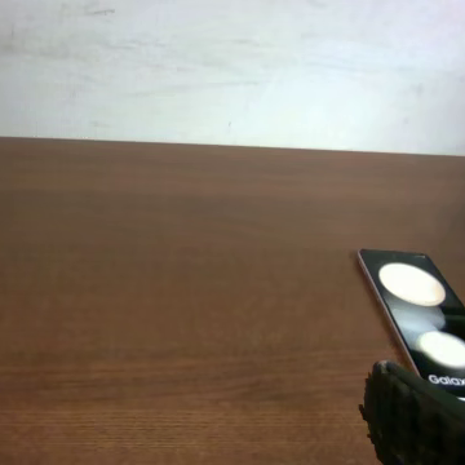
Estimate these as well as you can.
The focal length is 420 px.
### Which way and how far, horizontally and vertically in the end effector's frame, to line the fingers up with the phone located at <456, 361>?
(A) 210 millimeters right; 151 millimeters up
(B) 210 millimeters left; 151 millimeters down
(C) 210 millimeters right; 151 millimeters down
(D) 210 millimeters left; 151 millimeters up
(C) 210 millimeters right; 151 millimeters down

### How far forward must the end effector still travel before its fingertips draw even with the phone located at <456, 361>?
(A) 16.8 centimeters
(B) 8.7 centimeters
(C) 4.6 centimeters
(A) 16.8 centimeters

